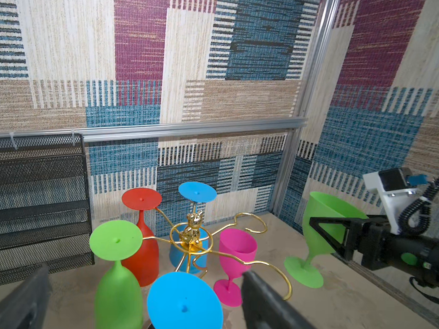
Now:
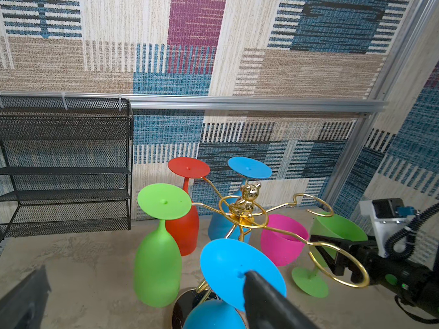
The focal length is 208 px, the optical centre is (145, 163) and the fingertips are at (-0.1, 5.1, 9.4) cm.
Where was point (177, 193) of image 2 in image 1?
[129, 229]
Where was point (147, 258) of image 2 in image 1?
[105, 299]
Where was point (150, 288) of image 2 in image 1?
out of view
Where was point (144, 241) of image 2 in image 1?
[101, 281]
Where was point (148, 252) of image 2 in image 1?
[106, 293]
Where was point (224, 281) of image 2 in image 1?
[171, 319]
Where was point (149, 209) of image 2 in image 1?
[101, 252]
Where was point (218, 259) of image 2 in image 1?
[164, 297]
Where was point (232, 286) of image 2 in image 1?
[176, 324]
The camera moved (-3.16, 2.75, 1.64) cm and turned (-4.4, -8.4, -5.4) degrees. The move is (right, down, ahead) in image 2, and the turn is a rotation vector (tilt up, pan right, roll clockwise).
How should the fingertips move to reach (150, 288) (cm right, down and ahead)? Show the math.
Same point in image 1: out of view, so can't triangulate
Depth ≈ 31.7 cm
Right of the camera ≈ 0.9 cm
Down from the camera ≈ 17.8 cm
Offset = (right, down, depth) − fingertips = (0.9, 17.8, 31.7) − (-0.1, 5.1, 9.4) = (1.0, 12.7, 22.3) cm
Would the fingertips close on that exact spot? no
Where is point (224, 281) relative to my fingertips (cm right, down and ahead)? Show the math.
Same point in image 1: (171, 319)
Lens distortion: small
With the camera's turn undone = (171, 319) rotated by (4.4, 8.4, 5.4) degrees = (187, 302)
Shift in x = 187 − 224 = -37 px
Pixels from centre = 187 − 145 = 42 px
Depth = (focal length × move right − pixels from centre × move ahead) ÷ shift = (208 × (-3.16) − 42 × 1.64) ÷ (-37) = (-657.28 − 68.88) ÷ (-37) = -726.16 ÷ (-37) = 19.6 cm
Right of the camera ≈ 7.5 cm
Down from the camera ≈ 10.5 cm
Offset = (right, down, depth) − fingertips = (7.5, 10.5, 19.6) − (-0.1, 5.1, 9.4) = (7.6, 5.4, 10.2) cm
Would the fingertips close on that exact spot? no
